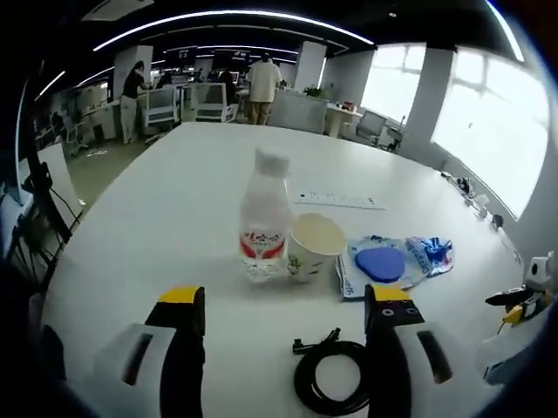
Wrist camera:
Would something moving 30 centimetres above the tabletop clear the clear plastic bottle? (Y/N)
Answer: Y.
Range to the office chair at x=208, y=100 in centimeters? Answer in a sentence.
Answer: The office chair at x=208, y=100 lies at roughly 196.7 centimetres from the camera.
